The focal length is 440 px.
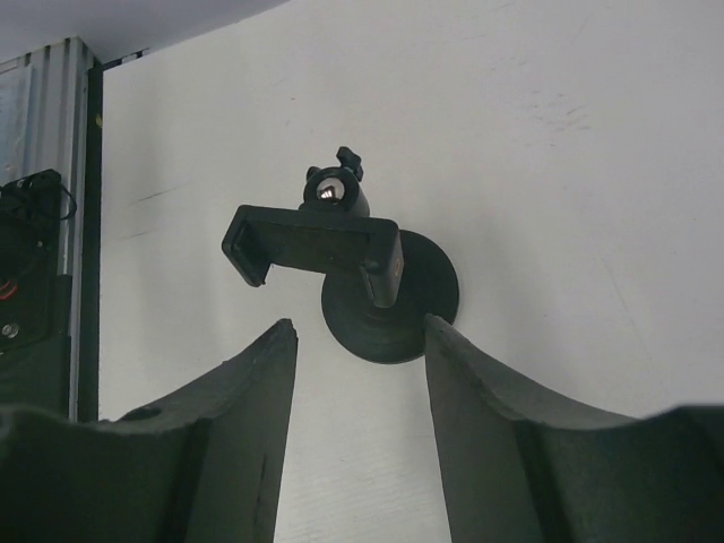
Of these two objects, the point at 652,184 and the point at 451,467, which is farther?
the point at 652,184

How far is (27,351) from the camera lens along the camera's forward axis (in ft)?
1.375

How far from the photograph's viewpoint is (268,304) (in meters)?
0.387

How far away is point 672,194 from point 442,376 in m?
0.338

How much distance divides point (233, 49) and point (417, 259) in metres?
0.345

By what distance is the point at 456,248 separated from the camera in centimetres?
36.9

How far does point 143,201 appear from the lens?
45.6 cm

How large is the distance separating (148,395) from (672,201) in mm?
463

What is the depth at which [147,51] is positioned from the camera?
56.2 centimetres

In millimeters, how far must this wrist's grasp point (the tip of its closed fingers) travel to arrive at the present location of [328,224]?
53

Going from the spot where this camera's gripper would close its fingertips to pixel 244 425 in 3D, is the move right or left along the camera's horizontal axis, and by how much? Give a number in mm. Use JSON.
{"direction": "left", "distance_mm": 22}

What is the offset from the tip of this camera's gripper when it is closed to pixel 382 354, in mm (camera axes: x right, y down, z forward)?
(17, 43, 195)

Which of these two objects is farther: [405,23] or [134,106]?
[134,106]

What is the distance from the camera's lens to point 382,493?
32.0cm

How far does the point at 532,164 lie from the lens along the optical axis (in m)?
0.380

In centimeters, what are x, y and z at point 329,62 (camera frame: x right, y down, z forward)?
(-3.6, -22.8, 46.5)

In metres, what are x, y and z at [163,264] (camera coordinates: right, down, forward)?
(-0.193, -0.013, 0.424)

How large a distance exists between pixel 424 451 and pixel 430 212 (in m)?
0.195

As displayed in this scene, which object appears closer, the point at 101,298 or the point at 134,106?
the point at 101,298

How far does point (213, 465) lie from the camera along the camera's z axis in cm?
6.8

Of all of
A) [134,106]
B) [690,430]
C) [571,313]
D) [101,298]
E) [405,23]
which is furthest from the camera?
[134,106]

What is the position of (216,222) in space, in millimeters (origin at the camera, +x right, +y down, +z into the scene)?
(-142, -54, 428)

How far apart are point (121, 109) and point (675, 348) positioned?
59.5 cm

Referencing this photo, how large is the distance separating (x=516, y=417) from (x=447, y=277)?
288 millimetres

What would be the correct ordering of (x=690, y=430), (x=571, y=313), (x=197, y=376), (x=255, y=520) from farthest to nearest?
(x=197, y=376)
(x=571, y=313)
(x=255, y=520)
(x=690, y=430)

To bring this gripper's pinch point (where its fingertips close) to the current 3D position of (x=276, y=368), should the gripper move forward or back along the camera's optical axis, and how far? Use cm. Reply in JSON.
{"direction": "back", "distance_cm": 3.4}

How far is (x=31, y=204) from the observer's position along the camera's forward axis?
464 millimetres
